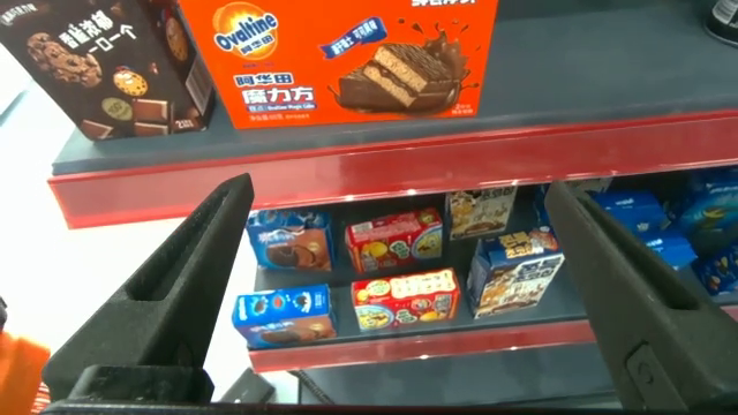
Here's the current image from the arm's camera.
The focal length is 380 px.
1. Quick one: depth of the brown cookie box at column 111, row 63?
about 217mm
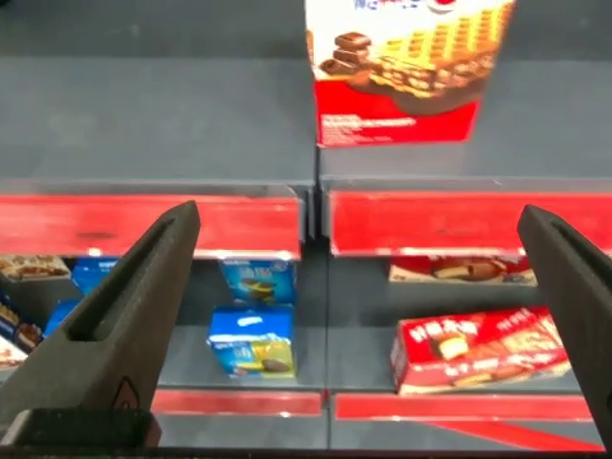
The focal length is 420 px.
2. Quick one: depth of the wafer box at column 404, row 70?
about 219mm
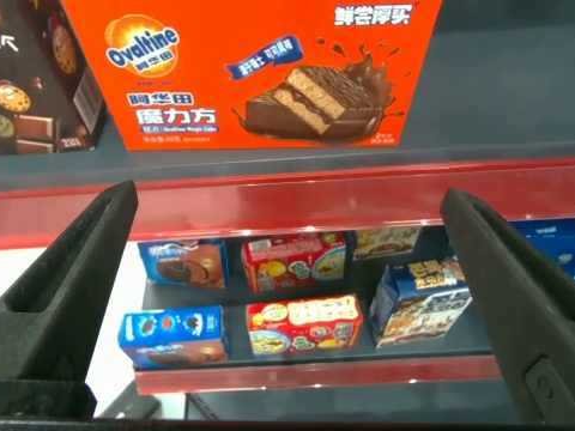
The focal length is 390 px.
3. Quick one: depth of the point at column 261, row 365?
about 518mm
